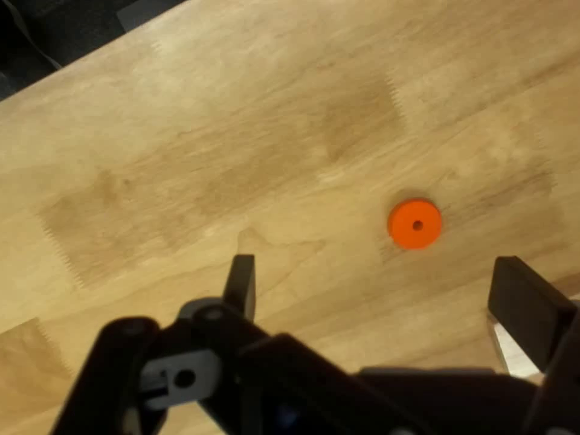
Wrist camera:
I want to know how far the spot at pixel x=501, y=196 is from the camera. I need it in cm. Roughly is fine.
Around 32 cm.
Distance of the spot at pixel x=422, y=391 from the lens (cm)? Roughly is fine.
Around 9 cm.
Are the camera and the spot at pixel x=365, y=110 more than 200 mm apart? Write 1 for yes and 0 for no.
1
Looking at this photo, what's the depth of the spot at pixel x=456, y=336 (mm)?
Around 351 mm.
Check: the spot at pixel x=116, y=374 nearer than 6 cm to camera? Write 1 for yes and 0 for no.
0
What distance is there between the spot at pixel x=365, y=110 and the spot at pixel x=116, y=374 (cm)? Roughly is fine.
Around 26 cm.
